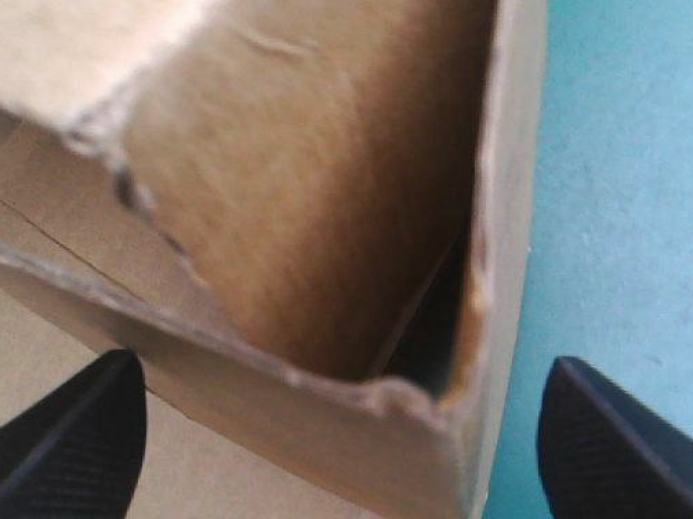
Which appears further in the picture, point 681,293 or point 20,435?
point 681,293

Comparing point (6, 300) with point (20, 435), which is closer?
point (20, 435)

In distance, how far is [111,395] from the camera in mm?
105

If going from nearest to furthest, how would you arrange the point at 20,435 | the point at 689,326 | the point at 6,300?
the point at 20,435
the point at 689,326
the point at 6,300

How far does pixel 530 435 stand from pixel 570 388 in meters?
0.15

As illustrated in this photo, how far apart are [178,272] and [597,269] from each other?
0.17 m

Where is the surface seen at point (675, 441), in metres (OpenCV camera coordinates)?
(0.043, 0.024, 0.093)

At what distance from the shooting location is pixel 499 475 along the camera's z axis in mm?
246

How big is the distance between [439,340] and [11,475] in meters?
0.19

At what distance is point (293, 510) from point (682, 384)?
145 mm

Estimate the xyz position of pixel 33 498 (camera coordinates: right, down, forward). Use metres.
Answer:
(-0.037, 0.028, 0.083)

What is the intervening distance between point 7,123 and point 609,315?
0.981 feet

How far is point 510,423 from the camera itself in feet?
0.82

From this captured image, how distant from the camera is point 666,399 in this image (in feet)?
0.79

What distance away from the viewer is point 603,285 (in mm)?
254

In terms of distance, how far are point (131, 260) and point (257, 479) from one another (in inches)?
4.41

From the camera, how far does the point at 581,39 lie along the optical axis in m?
0.28

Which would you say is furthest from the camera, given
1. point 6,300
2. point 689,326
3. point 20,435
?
point 6,300

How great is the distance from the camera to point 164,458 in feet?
0.91

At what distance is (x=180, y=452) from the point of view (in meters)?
0.28

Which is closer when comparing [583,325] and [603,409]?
[603,409]

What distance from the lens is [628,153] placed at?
264 mm

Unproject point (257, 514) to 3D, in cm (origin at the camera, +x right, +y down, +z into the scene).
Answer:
(-3.4, 9.5, 26.3)
